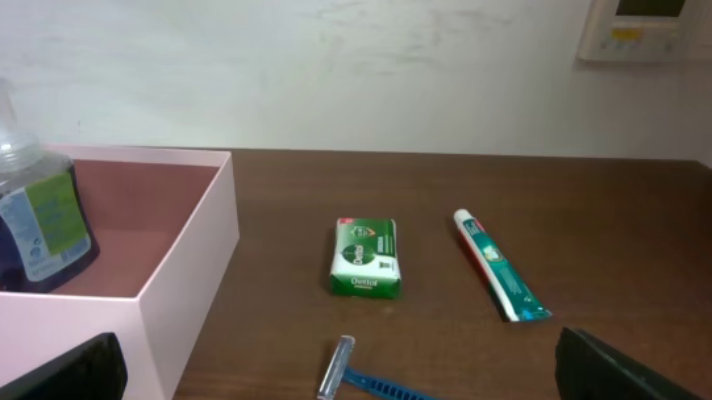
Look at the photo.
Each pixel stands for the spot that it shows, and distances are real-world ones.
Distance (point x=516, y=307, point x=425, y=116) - 34 cm.
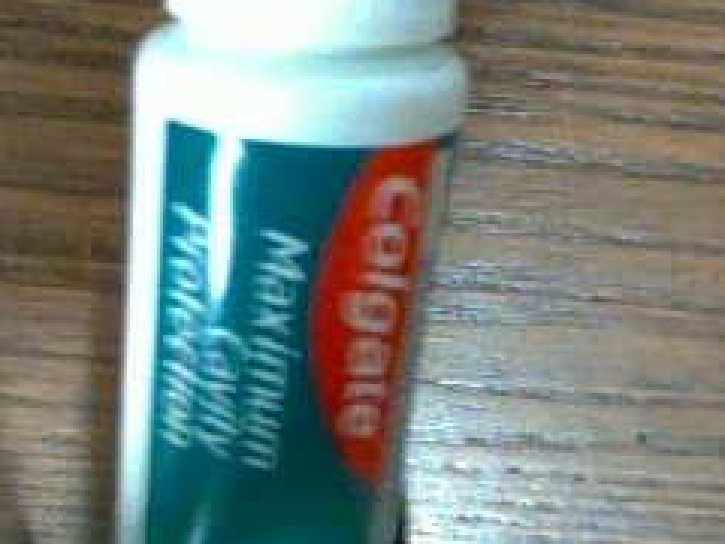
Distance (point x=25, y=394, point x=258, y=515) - 3 cm.
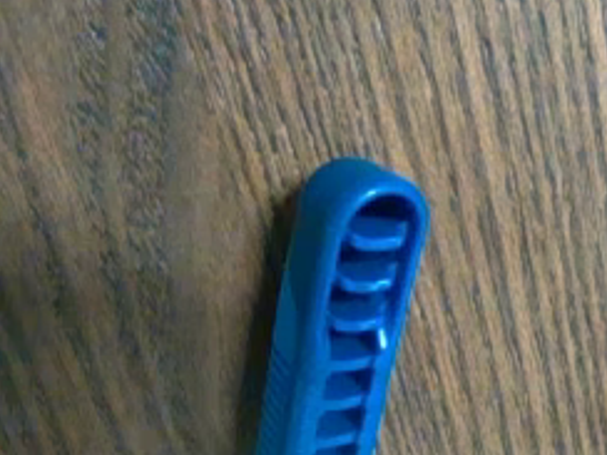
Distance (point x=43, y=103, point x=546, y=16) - 5 cm.
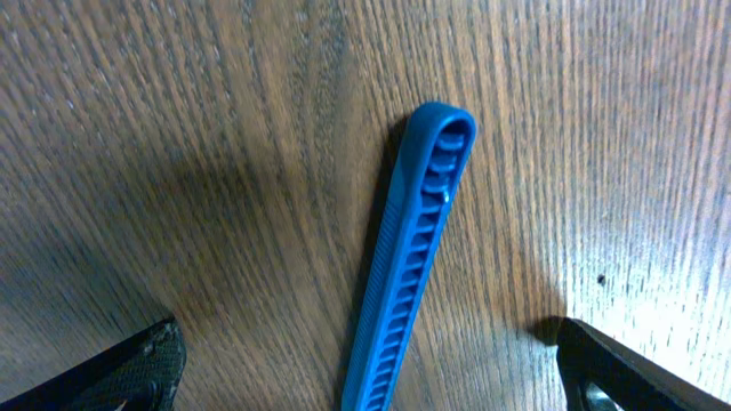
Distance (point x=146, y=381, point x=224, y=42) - 7 cm.
